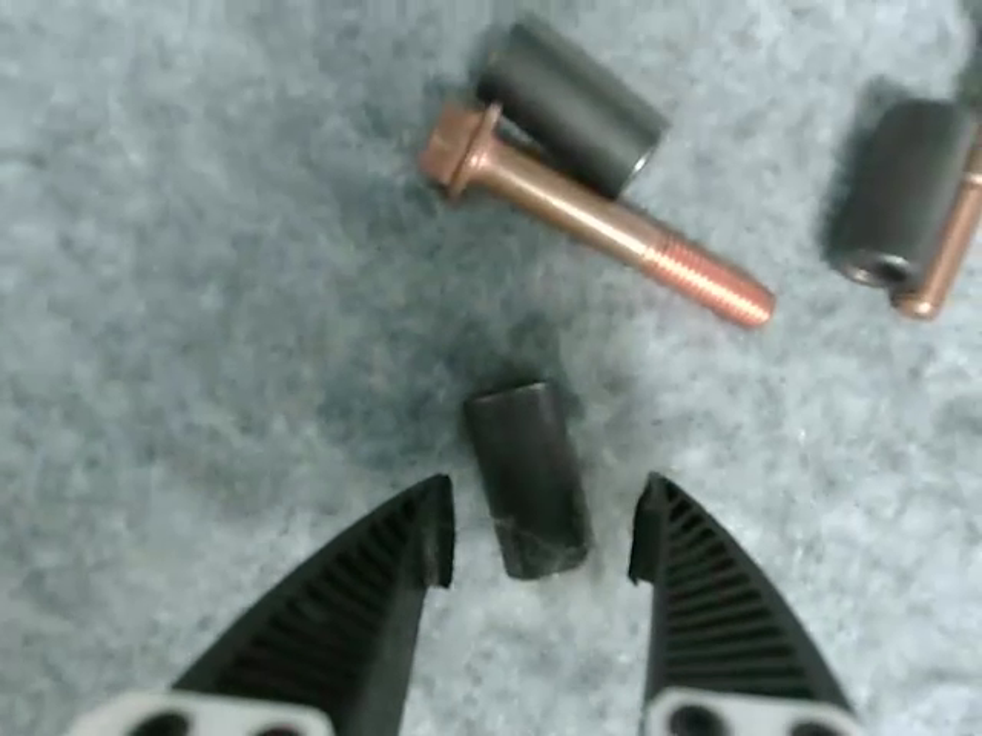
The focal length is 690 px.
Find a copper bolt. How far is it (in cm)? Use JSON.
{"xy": [465, 152], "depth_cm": 11.8}
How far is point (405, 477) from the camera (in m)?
0.128
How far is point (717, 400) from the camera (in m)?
0.137
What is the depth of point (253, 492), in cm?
12.4
